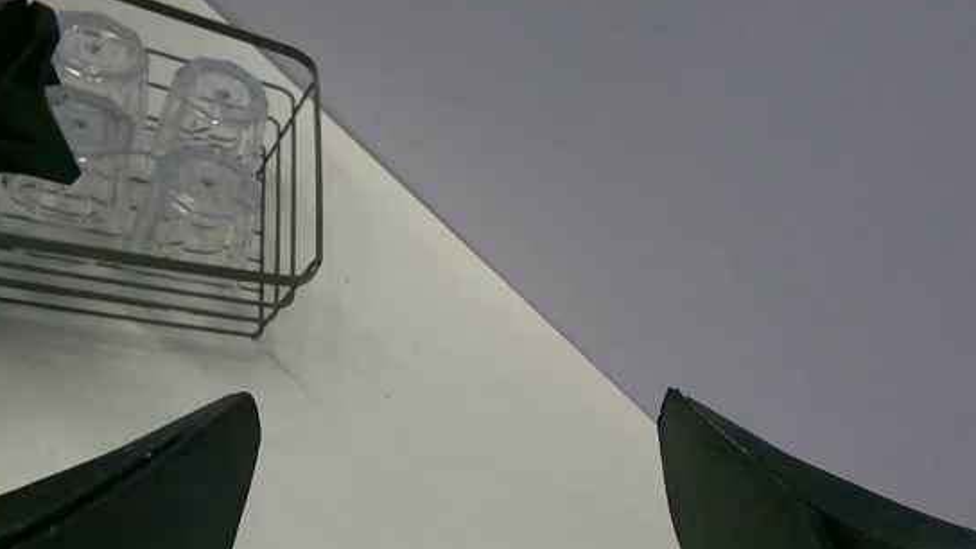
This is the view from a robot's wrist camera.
Which way should I jog the tool to line it up with the dish rack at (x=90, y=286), left or right? Answer: left
How far in front of the end effector tip, along its axis, is the dish rack? Answer: about 10.0in
